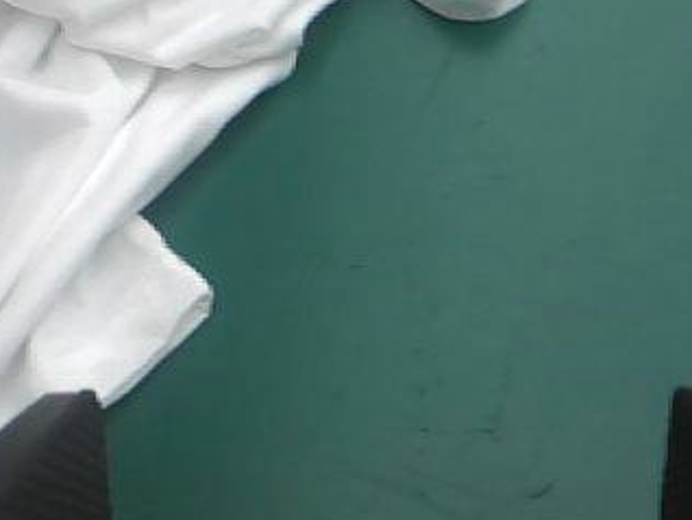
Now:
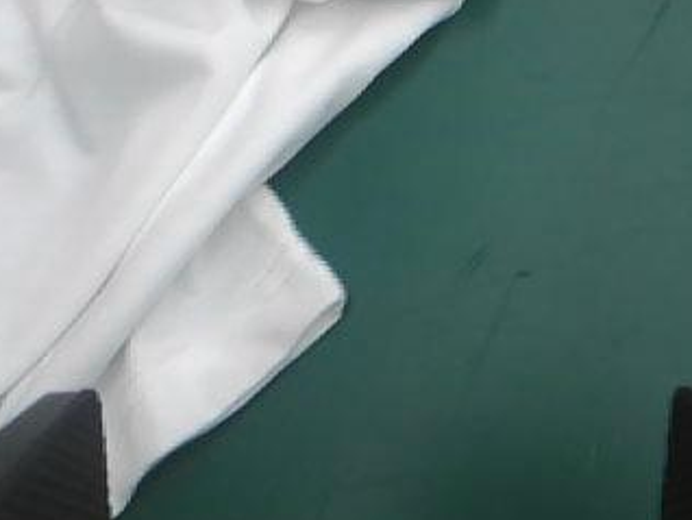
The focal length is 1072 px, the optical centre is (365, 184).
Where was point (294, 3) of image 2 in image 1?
[156, 71]
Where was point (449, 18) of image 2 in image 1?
[281, 82]
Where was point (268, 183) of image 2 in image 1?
[141, 213]
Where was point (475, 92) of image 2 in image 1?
[305, 132]
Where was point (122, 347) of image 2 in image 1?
[23, 351]
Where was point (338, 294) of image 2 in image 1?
[206, 291]
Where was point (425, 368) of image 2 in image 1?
[279, 345]
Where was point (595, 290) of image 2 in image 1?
[408, 270]
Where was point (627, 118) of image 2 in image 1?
[423, 142]
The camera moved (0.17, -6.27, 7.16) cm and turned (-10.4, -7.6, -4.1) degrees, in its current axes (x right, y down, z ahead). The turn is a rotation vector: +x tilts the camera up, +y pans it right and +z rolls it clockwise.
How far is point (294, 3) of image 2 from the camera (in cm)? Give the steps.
Match in image 1: (156, 71)
Lens distortion: small
Without the rotation = (156, 71) rotated by (10.4, 7.6, 4.1) degrees = (312, -138)
Disparity in y = -138 - 3 = -141 px
Pixels from centre = -138 - 184 = -322 px
Depth = (focal length * move down - pixels from centre * move ahead) / disparity = (1072 * (-6.27) - (-322) * 7.16) / (-141) = (-6721.44 - (-2305.52)) / (-141) = -4415.92 / (-141) = 31.3 cm
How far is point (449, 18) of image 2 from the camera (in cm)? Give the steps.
Match in image 1: (281, 82)
Lens distortion: small
Without the rotation = (281, 82) rotated by (10.4, 7.6, 4.1) degrees = (438, -121)
Disparity in y = -121 - 18 = -139 px
Pixels from centre = -121 - 184 = -305 px
Depth = (focal length * move down - pixels from centre * move ahead) / disparity = (1072 * (-6.27) - (-305) * 7.16) / (-139) = (-6721.44 - (-2183.8)) / (-139) = -4537.64 / (-139) = 32.6 cm
